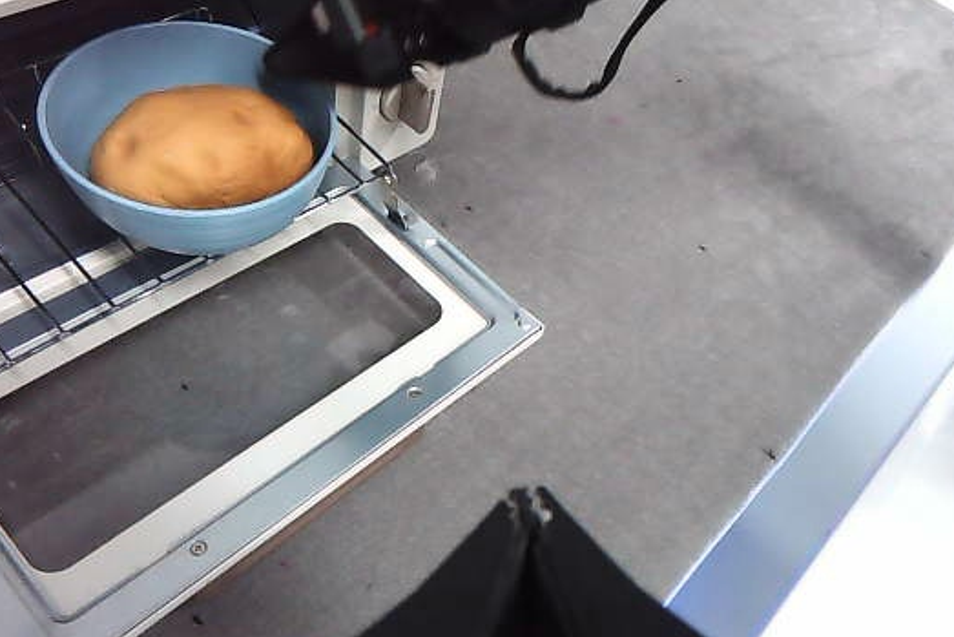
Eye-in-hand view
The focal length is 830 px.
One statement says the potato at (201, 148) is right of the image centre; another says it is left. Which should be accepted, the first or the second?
The second

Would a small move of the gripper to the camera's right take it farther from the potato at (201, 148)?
Yes

